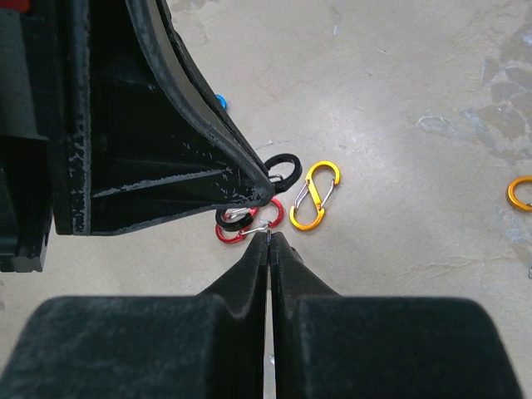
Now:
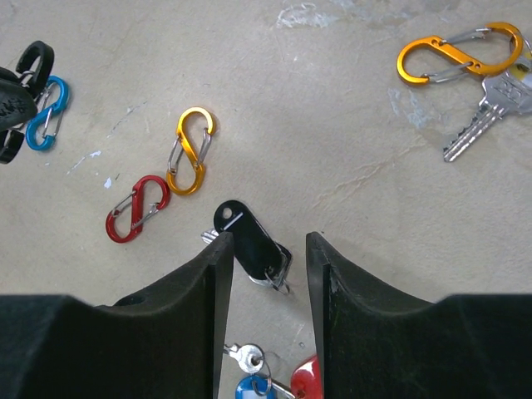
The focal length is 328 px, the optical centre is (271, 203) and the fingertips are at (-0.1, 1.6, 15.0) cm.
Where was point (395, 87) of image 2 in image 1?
[501, 205]
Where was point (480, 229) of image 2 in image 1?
out of view
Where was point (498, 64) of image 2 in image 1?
out of view
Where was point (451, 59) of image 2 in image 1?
out of view
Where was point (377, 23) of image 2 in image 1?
[499, 153]
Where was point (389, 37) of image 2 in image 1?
[506, 166]
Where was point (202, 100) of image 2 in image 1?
[335, 157]
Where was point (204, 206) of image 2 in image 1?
[309, 241]
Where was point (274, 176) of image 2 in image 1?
[377, 237]
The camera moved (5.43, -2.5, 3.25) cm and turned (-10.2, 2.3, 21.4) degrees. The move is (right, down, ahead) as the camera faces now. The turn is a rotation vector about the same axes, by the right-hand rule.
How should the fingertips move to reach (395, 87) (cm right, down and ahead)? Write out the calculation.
In image 1: (501, 205)
Lens distortion: small
Without the rotation = (501, 205) rotated by (10.2, -2.3, -21.4) degrees = (464, 65)
Shift in x = 464 - 395 = 69 px
Pixels from centre = 464 - 271 = 193 px
Depth = (focal length * move right - pixels from centre * move ahead) / shift = (328 * 5.43 - 193 * 3.25) / 69 = (1781.04 - 627.25) / 69 = 1153.79 / 69 = 16.7 cm
Right of the camera = (x - centre x) * depth / focal length = (395 - 271) * 16.7 / 328 = 6.3 cm
Down from the camera = (y - centre y) * depth / focal length = (87 - 203) * 16.7 / 328 = -5.9 cm
From the fingertips = (right, down, depth) - fingertips = (6.3, -5.9, 16.7) - (-0.1, 1.6, 15.0) = (6.4, -7.5, 1.7) cm
Would the fingertips close on that exact spot? no
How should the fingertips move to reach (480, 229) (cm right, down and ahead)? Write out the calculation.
In image 1: out of view, so can't triangulate
Depth ≈ 14.9 cm
Right of the camera ≈ 9.7 cm
Down from the camera ≈ 1.2 cm
From the fingertips = (right, down, depth) - fingertips = (9.7, 1.2, 14.9) - (-0.1, 1.6, 15.0) = (9.8, -0.4, -0.1) cm
Would the fingertips close on that exact spot? no
